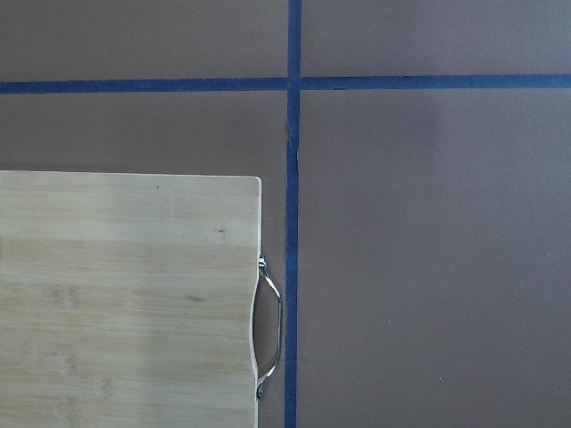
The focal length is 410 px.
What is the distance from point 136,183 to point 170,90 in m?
0.081

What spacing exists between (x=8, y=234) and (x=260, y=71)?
248mm

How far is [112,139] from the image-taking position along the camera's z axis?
34.4 cm

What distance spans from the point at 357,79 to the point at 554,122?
0.516 feet

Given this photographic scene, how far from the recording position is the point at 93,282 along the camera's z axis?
0.341 meters

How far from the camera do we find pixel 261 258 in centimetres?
33.8

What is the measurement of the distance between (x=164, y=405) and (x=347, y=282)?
0.183 m

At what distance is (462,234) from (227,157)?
0.658 feet

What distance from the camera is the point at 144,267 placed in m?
0.338

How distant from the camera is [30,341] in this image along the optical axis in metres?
0.342

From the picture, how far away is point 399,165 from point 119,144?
0.758 feet

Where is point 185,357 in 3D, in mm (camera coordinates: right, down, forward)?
(-84, 120, 341)

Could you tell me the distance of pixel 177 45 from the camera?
33.6cm

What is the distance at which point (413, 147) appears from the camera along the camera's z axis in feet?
1.080

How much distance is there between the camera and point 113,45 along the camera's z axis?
0.340 metres

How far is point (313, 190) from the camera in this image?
1.103 ft

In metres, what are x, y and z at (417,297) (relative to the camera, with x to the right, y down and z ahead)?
(0.106, 0.069, 0.336)

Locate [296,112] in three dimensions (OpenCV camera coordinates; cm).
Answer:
(0.8, -8.1, 33.3)
